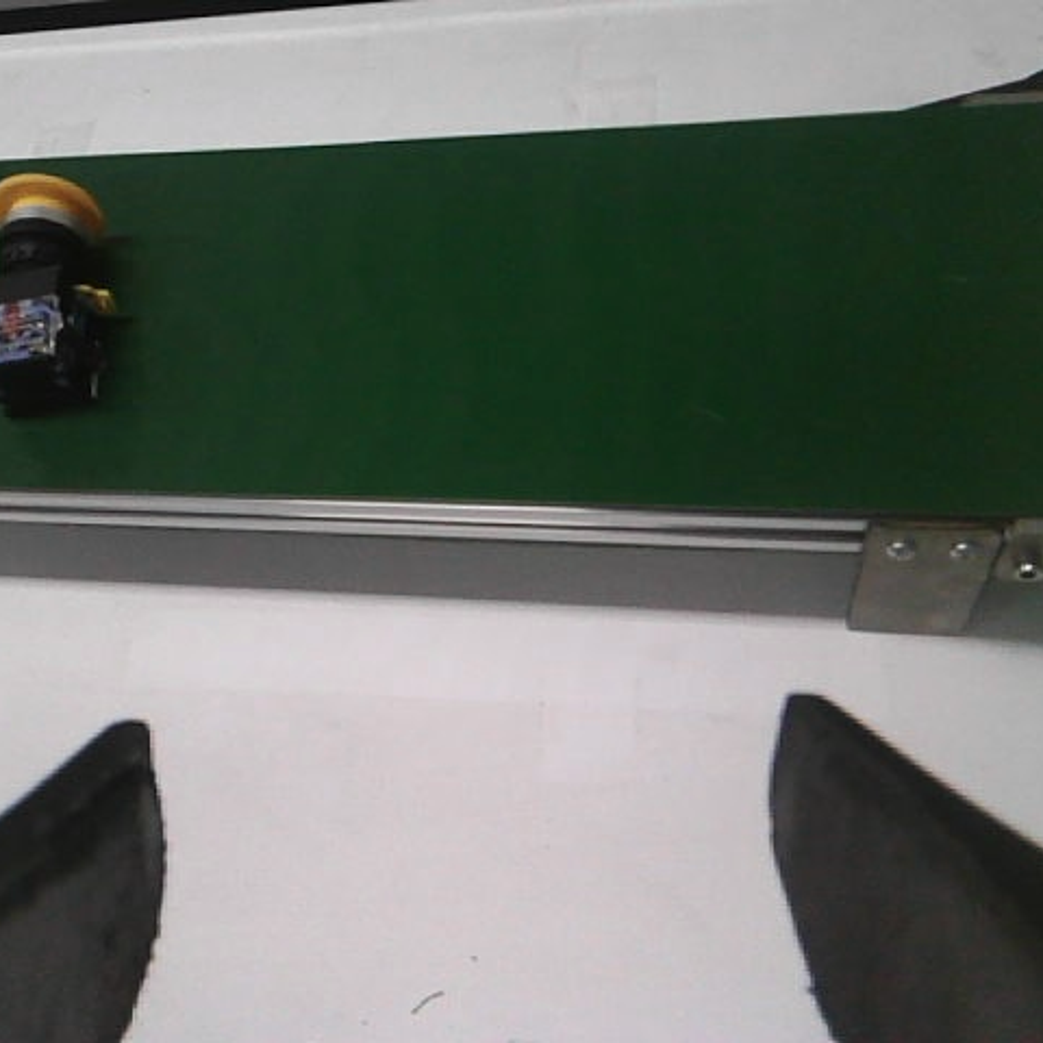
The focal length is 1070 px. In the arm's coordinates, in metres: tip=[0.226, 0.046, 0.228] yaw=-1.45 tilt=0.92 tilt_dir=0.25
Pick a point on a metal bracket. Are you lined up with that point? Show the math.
Metal bracket: at (924, 574)
Going straight down, the gripper lands at: (615, 1014)
Error right in the image ≈ 0.099 m
Error up in the image ≈ 0.105 m
Image right, in the arm's axes = (cos(yaw), sin(yaw)) = (cos(-1.45), sin(-1.45)) = (0.121, -0.993)
Image up, in the arm's axes = (-sin(yaw), cos(yaw)) = (0.993, 0.121)
Move = error right × image right + error up × image up = 0.099 × (0.121, -0.993) + 0.105 × (0.993, 0.121) = (0.116, -0.086) m
New position = tip + move = (0.226, 0.046) + (0.116, -0.086) = (0.342, -0.040) m
Distance to move = √(0.116² + (-0.086)²) = 0.144 m
Lined up (within 0.02 m)? 0.144 ≥ 0.02, so no
